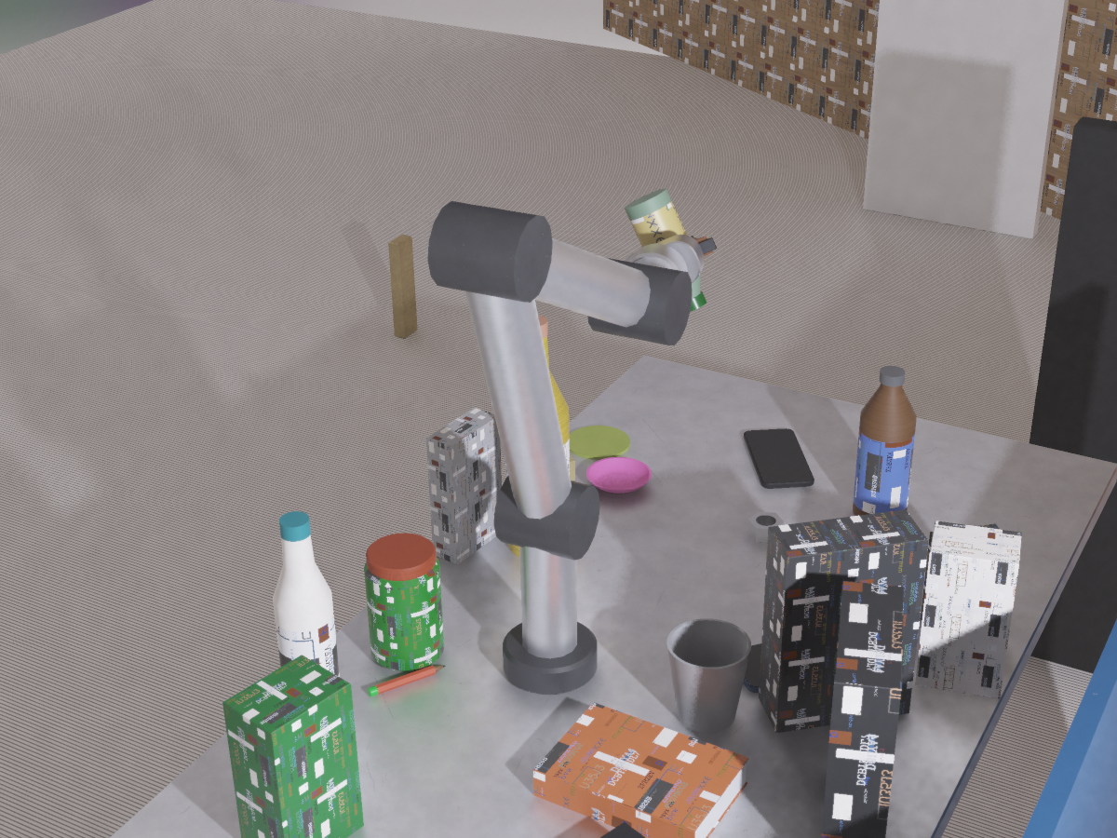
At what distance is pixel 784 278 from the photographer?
469.2 centimetres

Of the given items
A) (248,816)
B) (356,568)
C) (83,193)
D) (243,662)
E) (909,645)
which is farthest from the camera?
(83,193)

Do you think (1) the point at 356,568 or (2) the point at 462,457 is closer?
(2) the point at 462,457

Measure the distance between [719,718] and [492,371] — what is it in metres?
0.447

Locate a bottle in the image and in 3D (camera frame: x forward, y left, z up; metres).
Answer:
(884,447), at (2.011, -0.393, -0.034)

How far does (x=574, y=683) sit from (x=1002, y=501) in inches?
26.07

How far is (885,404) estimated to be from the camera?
1.998 meters

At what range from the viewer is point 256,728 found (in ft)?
4.848

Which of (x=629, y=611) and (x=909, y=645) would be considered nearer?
(x=909, y=645)

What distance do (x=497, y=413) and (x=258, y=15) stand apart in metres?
5.988

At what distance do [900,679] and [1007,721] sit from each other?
1670 mm

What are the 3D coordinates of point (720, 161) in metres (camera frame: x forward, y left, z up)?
(5.530, -0.539, 0.854)

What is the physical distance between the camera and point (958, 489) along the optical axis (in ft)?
7.012

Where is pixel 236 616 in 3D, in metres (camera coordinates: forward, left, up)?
(3.298, 0.636, -0.391)

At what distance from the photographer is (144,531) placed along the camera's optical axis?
3578 mm

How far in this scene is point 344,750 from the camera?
1.547 metres

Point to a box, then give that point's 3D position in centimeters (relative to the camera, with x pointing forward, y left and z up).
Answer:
(295, 754), at (149.6, 23.6, -30.1)

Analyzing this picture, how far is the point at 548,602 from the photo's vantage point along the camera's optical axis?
5.720 feet

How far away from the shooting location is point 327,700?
1506mm
